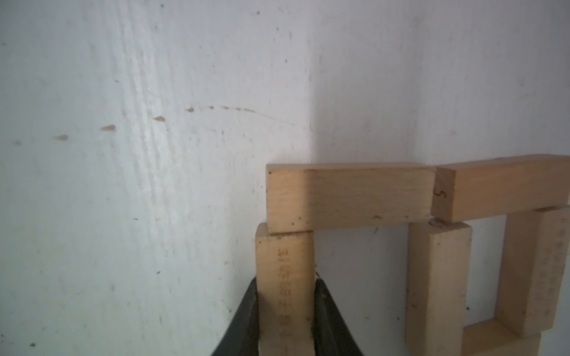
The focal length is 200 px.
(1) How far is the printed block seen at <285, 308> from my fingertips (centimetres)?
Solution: 1.2
